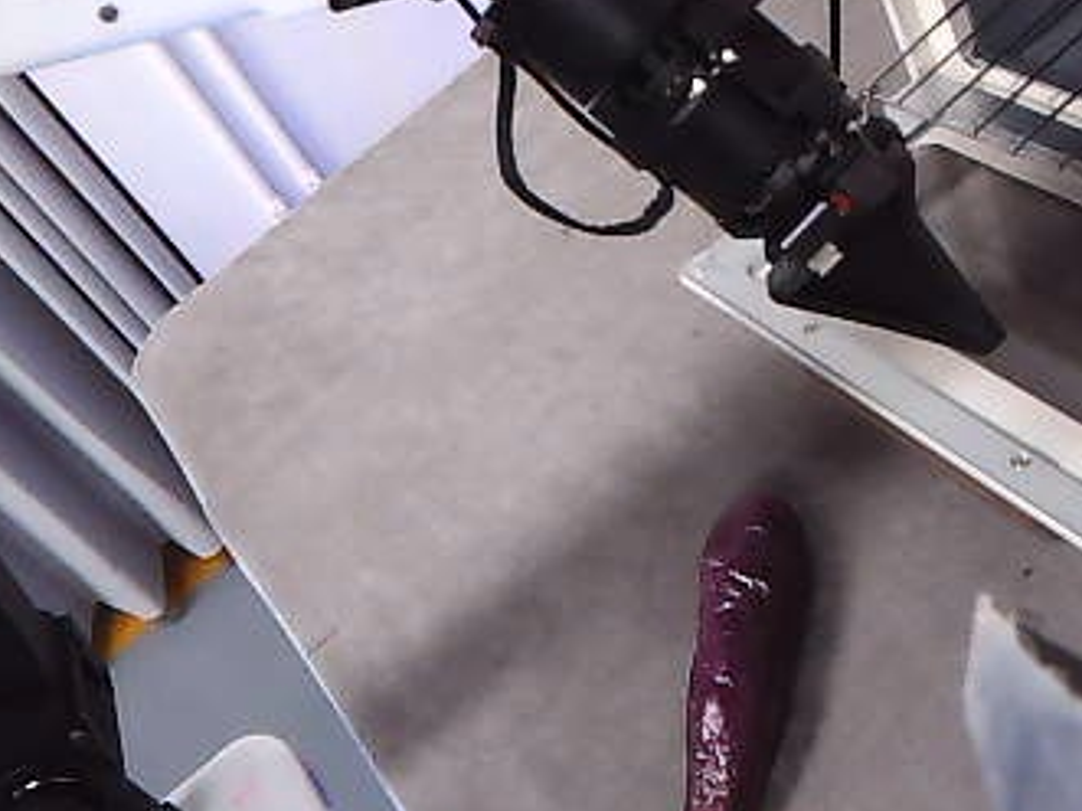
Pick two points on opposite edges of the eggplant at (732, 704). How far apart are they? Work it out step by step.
Actual size ≈ 3.9 cm
Endpoints: (686, 700), (787, 710)
Size in pixels = √((787 - 686)² + (710 - 700)²) = 101 px
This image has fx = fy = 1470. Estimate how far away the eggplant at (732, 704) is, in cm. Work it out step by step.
Depth = focal length · actual size / size in pixels = 1470 · 3.9 / 101 = 56.8 cm
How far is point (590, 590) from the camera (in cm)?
66.3
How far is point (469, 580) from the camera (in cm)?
69.9
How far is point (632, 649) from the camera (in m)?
0.632
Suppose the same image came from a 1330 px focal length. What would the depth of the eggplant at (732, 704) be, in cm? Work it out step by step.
Depth = focal length · actual size / size in pixels = 1330 · 3.9 / 101 = 51.4 cm
